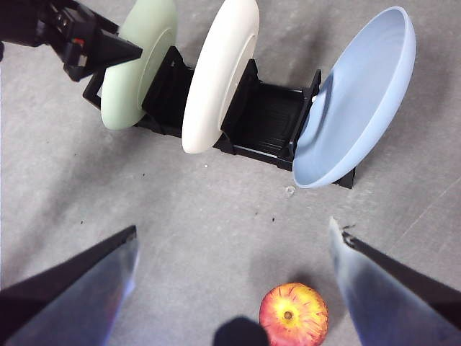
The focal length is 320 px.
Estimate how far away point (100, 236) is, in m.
0.490
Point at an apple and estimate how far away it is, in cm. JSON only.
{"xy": [294, 314], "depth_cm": 32.7}
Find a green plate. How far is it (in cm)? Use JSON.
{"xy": [137, 65], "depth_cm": 39.6}
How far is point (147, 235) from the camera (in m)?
0.467
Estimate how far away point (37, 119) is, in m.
0.619
